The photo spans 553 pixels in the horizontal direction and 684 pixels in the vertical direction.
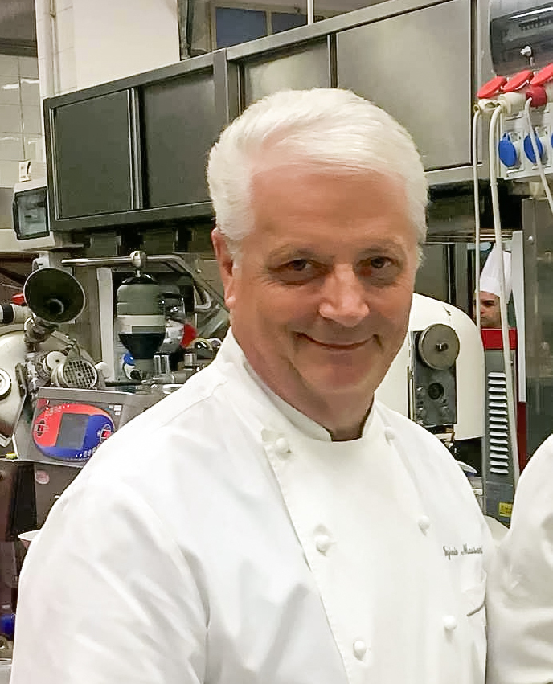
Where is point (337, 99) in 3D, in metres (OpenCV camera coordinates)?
(0.07, -0.27, 0.97)

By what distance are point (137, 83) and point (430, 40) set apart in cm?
118

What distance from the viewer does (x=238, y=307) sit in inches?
39.8

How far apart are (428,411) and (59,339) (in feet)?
4.44

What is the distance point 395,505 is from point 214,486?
0.87 feet

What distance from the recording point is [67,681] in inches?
31.8

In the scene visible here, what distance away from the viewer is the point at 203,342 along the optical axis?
8.54ft

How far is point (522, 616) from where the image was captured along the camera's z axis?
3.47ft

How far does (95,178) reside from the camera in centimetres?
309

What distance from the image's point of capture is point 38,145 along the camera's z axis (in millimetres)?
3842

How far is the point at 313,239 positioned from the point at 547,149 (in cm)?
102

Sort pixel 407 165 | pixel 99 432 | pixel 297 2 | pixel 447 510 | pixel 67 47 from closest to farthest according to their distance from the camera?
pixel 407 165
pixel 447 510
pixel 99 432
pixel 67 47
pixel 297 2

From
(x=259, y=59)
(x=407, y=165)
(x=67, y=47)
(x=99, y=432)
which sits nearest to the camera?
(x=407, y=165)

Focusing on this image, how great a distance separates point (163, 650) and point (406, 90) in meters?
1.71

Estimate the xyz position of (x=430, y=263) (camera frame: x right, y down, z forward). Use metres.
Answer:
(0.56, -0.29, 3.14)

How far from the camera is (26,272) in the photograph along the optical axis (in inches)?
159

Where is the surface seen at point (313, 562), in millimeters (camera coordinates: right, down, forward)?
(40, 241, 944)

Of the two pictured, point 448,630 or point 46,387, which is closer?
point 448,630

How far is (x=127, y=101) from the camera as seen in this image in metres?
2.96

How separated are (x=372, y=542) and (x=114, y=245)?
2.33 meters

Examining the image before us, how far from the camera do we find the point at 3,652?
79.4 inches

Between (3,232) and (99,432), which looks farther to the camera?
(3,232)
